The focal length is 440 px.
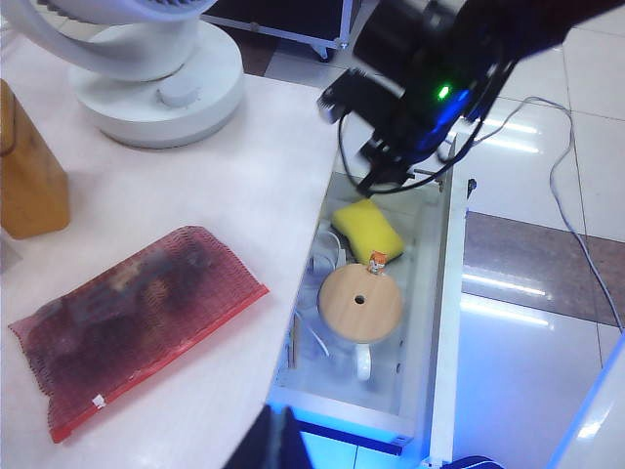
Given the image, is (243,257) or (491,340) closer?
(243,257)

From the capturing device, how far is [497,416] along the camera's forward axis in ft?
3.65

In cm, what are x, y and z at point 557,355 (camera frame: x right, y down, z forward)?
(64.1, 32.4, 121.1)

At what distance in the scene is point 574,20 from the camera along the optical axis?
294 millimetres

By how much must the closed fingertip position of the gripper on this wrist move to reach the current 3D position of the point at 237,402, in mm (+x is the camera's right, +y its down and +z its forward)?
(-63, 106, 290)

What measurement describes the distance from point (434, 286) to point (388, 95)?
238 millimetres

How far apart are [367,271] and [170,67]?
343mm

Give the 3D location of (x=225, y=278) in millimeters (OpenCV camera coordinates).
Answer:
(-91, 41, 422)

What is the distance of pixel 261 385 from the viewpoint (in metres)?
0.39

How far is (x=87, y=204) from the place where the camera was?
492mm

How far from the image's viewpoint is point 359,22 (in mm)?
2065

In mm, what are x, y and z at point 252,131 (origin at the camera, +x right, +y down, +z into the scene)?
(-87, -133, 565)

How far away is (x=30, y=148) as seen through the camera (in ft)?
1.37

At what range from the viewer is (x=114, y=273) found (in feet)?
1.33

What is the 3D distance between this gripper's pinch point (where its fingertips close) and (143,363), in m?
0.33

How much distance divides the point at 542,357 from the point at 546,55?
1407 mm

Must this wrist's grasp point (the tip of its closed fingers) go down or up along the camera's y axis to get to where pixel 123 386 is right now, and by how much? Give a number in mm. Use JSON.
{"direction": "down", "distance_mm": 87}

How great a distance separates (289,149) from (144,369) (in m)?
0.30

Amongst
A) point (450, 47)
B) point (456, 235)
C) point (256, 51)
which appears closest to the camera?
point (450, 47)

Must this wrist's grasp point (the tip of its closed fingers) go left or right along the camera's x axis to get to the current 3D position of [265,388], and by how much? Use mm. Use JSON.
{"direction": "left", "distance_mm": 40}

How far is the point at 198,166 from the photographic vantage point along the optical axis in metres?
0.53

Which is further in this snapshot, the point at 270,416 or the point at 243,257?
the point at 243,257

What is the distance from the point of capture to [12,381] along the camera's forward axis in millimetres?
387

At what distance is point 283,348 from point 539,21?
33.3cm

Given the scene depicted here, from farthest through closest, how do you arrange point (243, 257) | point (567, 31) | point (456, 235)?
point (456, 235)
point (243, 257)
point (567, 31)

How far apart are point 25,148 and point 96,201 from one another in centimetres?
10.0

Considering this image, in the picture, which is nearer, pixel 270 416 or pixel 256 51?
pixel 270 416
